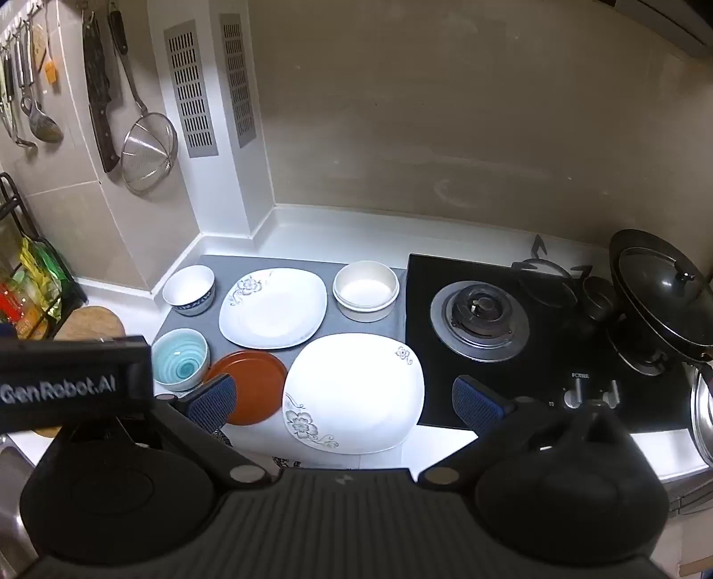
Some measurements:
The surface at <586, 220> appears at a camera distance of 26.5 inches.
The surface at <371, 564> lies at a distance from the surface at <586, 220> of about 35.4 inches.
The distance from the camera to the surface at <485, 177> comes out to 26.4 inches.
